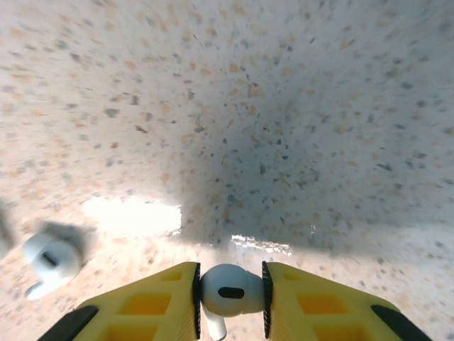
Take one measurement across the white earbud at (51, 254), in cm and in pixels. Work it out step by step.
Real size: about 2.2 cm
Opposite edges: (50, 234), (54, 289)
Size in the image = sqrt((54 - 50)^2 + (289 - 234)^2) = 55 px
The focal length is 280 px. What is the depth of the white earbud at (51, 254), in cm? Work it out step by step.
Distance = focal length * real size / size in the image = 280 * 2.2 / 55 = 11.2 cm
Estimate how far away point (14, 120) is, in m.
0.10
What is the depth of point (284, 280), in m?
0.07
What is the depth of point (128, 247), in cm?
11.3
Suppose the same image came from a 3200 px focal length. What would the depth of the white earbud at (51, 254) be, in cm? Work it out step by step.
Distance = focal length * real size / size in the image = 3200 * 2.2 / 55 = 128.0 cm
